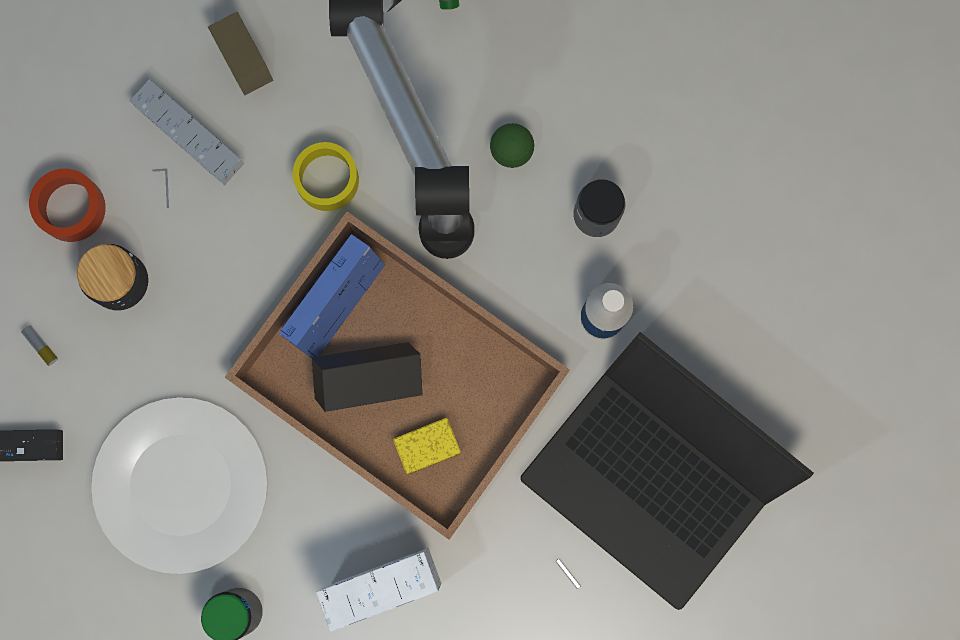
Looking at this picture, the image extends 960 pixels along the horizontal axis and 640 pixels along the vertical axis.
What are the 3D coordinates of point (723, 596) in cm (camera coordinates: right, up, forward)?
(35.8, -40.7, 234.0)

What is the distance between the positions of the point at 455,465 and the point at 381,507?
0.126 metres

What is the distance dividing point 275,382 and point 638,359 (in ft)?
1.785

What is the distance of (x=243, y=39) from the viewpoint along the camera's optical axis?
2354 millimetres

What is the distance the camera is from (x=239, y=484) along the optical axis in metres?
2.348

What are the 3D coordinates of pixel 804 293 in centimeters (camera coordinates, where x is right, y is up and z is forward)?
(48.8, 4.0, 239.4)

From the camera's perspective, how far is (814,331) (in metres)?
2.387

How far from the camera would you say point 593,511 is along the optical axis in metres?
2.342

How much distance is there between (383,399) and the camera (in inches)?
90.60

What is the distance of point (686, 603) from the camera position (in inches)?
91.67

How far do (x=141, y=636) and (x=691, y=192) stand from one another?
3.446ft

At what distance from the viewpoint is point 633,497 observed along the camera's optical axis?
7.689 feet

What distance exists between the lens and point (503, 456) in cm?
228.8

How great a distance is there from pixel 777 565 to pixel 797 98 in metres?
0.706
